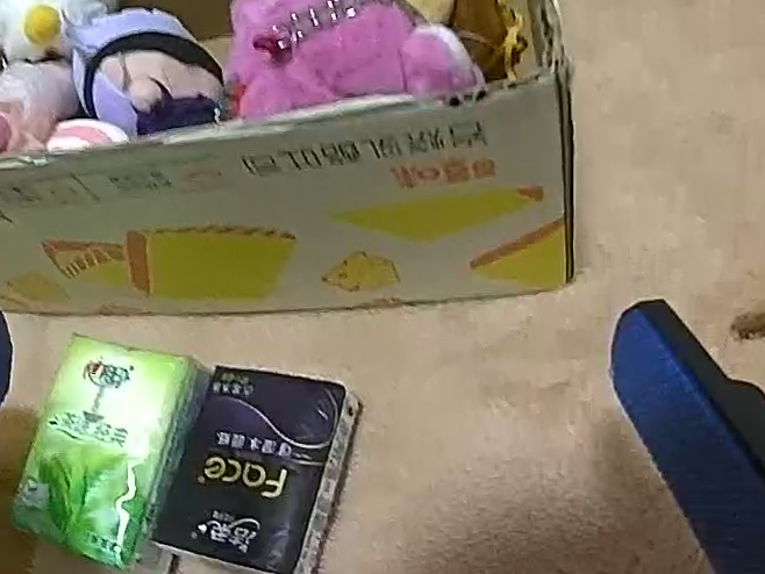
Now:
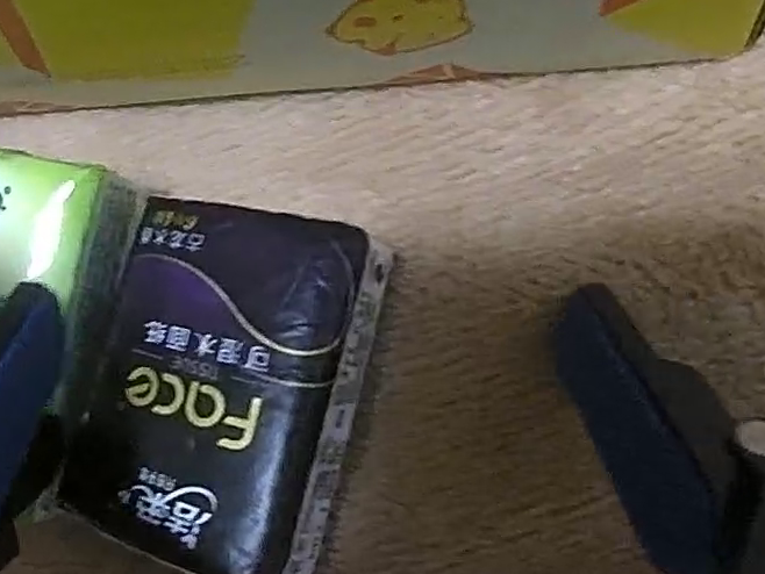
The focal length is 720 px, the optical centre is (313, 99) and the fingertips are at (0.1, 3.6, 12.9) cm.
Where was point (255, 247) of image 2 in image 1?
[282, 393]
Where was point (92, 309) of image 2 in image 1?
[185, 428]
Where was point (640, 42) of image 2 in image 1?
[499, 283]
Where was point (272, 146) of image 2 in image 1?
[287, 340]
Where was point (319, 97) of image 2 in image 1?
[314, 313]
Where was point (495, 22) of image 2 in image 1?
[413, 275]
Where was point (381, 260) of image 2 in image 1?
[352, 404]
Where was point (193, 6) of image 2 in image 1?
[250, 264]
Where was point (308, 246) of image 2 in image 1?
[312, 393]
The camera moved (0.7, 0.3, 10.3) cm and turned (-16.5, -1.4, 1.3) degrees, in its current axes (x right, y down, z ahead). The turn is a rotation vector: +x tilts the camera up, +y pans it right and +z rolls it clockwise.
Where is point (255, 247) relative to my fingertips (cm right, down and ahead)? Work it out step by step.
Same point in image 1: (282, 393)
Lens distortion: too large to triangulate
Depth ≈ 11.6 cm
Right of the camera = (x − centre x) × depth / focal length = (255 − 313) × 11.6 / 720 = -0.9 cm
Down from the camera = (y − centre y) × depth / focal length = (247 − 99) × 11.6 / 720 = 2.4 cm
Offset = (right, down, depth) − fingertips = (-0.9, 2.4, 11.6) − (0.1, 3.6, 12.9) = (-1.0, -1.2, -1.3) cm
Is that point where the fingertips would close? maybe
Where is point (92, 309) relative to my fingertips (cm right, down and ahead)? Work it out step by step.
Same point in image 1: (185, 428)
Lens distortion: significant, but it mostly cancels in the depth
Without the rotation = (185, 428) rotated by (16.5, 1.4, -1.3) degrees = (217, 203)
Disparity in x = 217 − 92 = 125 px
Pixels from centre = 217 − 313 = -96 px
Depth = (focal length × move right − pixels from centre × move ahead) / disparity = (720 × 0.7 − (-96) × 10.3) / 125 = (504 − (-988.8)) / 125 = 1492.8 / 125 = 11.9 cm
Right of the camera ≈ -3.9 cm
Down from the camera ≈ 3.7 cm
Offset = (right, down, depth) − fingertips = (-3.9, 3.7, 11.9) − (0.1, 3.6, 12.9) = (-4.0, 0.1, -1.0) cm
Is that point where the fingertips would close? maybe
